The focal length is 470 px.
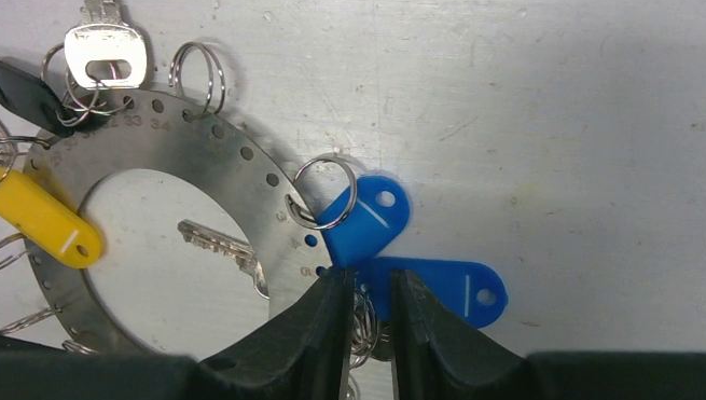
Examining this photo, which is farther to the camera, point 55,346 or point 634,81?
point 55,346

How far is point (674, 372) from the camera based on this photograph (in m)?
0.031

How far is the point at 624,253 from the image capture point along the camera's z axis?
0.133 metres

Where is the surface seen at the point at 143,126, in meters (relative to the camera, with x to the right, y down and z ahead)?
(-0.071, -0.025, 0.164)

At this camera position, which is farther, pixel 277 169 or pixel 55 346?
pixel 55 346

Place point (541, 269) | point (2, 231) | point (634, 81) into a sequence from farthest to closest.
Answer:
point (2, 231) → point (541, 269) → point (634, 81)

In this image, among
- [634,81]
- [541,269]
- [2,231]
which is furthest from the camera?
[2,231]

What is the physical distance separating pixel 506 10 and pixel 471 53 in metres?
0.014

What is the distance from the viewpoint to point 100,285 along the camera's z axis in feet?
0.656

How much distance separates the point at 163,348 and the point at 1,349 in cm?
9.6

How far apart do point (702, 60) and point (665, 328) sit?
0.079 m

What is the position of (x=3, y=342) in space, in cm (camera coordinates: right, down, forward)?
(-16.9, 6.9, 23.2)

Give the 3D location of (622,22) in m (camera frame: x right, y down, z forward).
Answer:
(0.068, -0.045, 0.115)

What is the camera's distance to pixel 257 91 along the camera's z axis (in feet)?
0.494

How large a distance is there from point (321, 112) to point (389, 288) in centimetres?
5.9

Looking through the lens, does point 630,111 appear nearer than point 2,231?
Yes

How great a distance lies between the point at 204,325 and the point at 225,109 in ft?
0.292

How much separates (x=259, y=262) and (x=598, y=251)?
0.114m

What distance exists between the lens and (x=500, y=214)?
0.140 m

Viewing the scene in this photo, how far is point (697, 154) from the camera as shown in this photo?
0.119m

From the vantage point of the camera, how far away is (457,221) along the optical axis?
145 mm

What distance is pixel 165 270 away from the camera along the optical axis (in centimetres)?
18.7

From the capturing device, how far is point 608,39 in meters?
0.117
